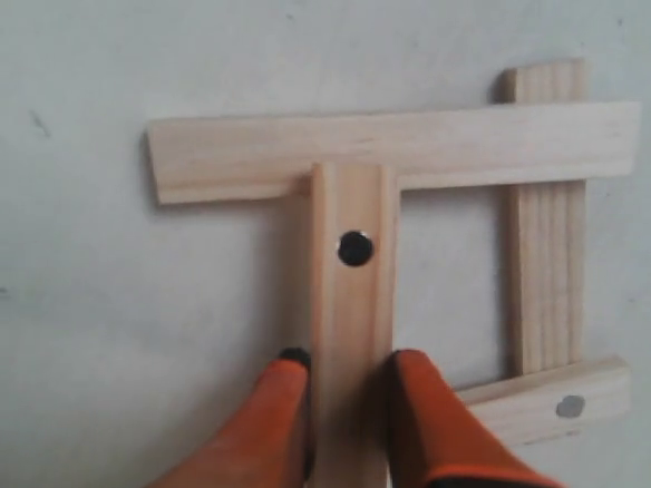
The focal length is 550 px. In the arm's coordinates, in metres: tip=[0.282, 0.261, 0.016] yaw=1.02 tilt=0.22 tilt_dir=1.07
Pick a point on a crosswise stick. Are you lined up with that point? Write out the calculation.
Crosswise stick: at (390, 150)
Spot straight below the gripper: (352, 389)
Offset right in the picture ≈ 0.011 m
Offset up in the picture ≈ 0.049 m
Picture right, in the arm's axes = (cos(yaw), sin(yaw)) = (cos(1.02), sin(1.02)) = (0.523, 0.852)
Picture up, in the arm's axes = (-sin(yaw), cos(yaw)) = (-0.852, 0.523)
Move = offset right * picture right + offset up * picture up = 0.011 * (0.523, 0.852) + 0.049 * (-0.852, 0.523) = (-0.036, 0.035) m
New position = tip + move = (0.282, 0.261) + (-0.036, 0.035) = (0.246, 0.296) m
Length of the move = sqrt((-0.036)^2 + 0.035^2) = 0.050 m
Lined up (within 0.02 m)? 0.050 >= 0.02, so no
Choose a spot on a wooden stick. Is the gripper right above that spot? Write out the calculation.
Wooden stick: at (355, 277)
Spot straight below the gripper: (352, 389)
Offset right in the picture ≈ -0.001 m
Offset up in the picture ≈ 0.027 m
Picture right, in the arm's axes = (cos(yaw), sin(yaw)) = (cos(1.02), sin(1.02)) = (0.523, 0.852)
Picture up, in the arm's axes = (-sin(yaw), cos(yaw)) = (-0.852, 0.523)
Move = offset right * picture right + offset up * picture up = -0.001 * (0.523, 0.852) + 0.027 * (-0.852, 0.523) = (-0.024, 0.013) m
New position = tip + move = (0.282, 0.261) + (-0.024, 0.013) = (0.258, 0.274) m
Length of the move = sqrt((-0.024)^2 + 0.013^2) = 0.027 m
Lined up (within 0.02 m)? 0.027 >= 0.02, so no
